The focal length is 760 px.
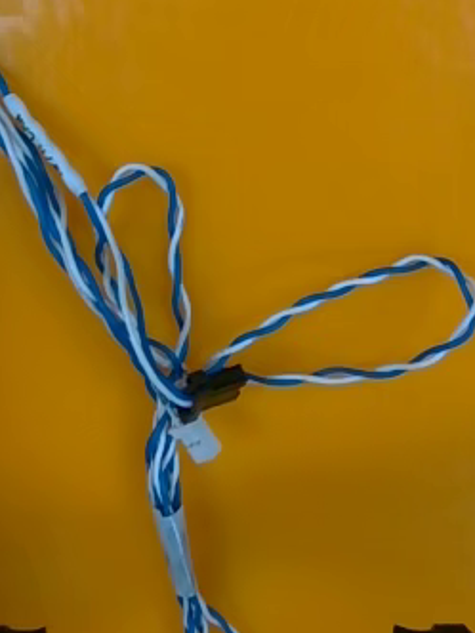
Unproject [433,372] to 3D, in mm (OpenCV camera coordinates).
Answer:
(37, 10, 143)

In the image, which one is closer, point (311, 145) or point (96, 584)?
point (311, 145)

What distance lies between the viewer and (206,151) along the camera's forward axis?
0.13 m

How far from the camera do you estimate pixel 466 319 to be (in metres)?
0.13

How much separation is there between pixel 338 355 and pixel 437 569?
0.169ft

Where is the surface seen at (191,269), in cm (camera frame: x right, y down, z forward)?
(-0.8, -0.9, 13.7)

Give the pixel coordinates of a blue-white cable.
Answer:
(67, 206)

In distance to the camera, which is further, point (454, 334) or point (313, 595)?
point (313, 595)

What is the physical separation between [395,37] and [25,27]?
0.06 metres

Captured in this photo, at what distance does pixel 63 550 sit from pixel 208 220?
0.247ft

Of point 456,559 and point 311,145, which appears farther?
point 456,559

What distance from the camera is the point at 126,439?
14.8cm

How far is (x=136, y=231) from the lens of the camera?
135 mm

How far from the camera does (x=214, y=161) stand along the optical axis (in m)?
0.13

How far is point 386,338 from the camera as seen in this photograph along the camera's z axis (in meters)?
0.14

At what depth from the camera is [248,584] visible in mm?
158

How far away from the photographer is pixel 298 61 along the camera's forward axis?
12.6 cm
